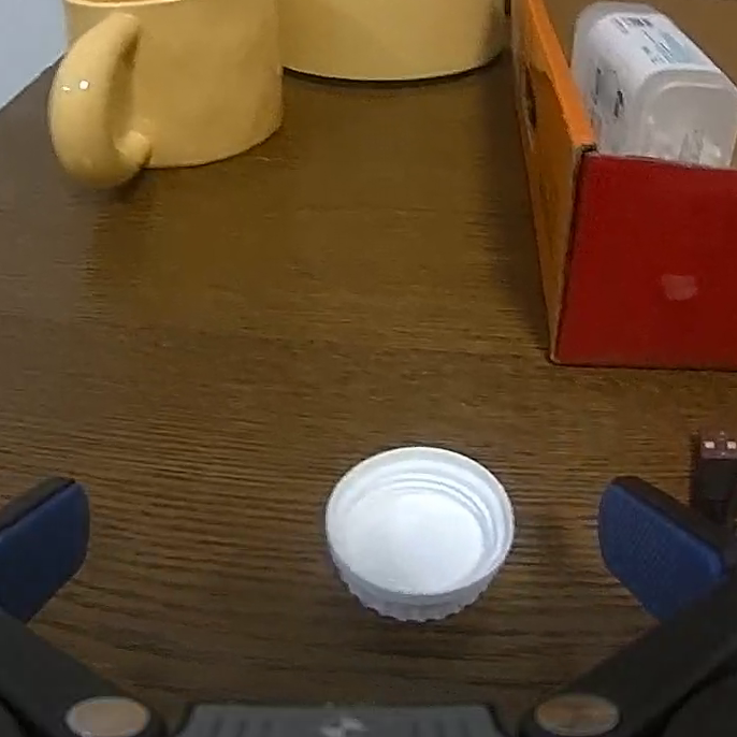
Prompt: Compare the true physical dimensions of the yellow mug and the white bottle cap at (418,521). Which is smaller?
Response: the white bottle cap

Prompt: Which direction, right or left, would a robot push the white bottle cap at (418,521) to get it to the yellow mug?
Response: left

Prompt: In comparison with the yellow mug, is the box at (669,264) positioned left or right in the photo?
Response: right

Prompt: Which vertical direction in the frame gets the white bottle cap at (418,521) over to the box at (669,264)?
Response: up

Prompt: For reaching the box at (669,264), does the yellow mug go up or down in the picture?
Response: down

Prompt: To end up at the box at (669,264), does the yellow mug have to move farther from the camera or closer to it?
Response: closer

